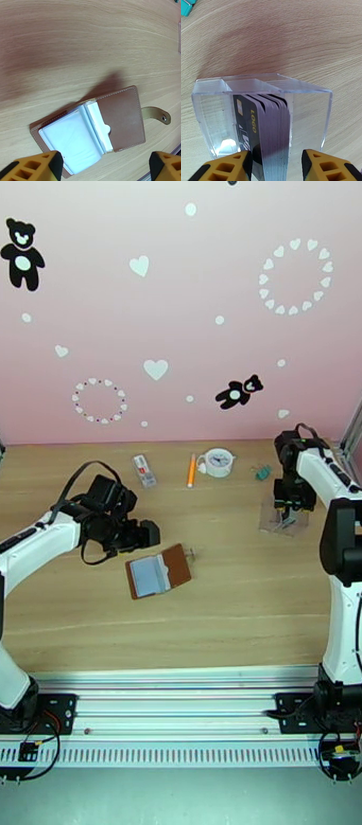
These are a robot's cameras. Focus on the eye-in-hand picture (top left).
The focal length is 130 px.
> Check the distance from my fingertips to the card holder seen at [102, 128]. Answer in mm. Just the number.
94
